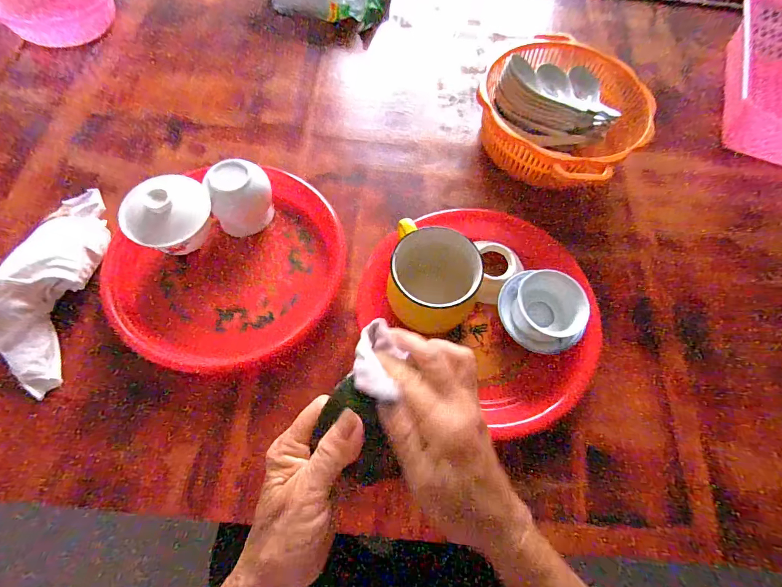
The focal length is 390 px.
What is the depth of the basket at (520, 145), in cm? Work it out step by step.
Endpoints: (477, 101), (655, 101)
Actual size ≈ 23.8 cm
Size in pixels = 655 − 477 = 178 px
Depth = focal length × actual size ÷ size in pixels = 390 × 23.8 ÷ 178 = 52.1 cm
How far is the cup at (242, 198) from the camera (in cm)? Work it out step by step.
Endpoints: (238, 158), (238, 237)
Actual size ≈ 9.1 cm
Size in pixels = 237 − 158 = 79 px
Depth = focal length × actual size ÷ size in pixels = 390 × 9.1 ÷ 79 = 44.9 cm
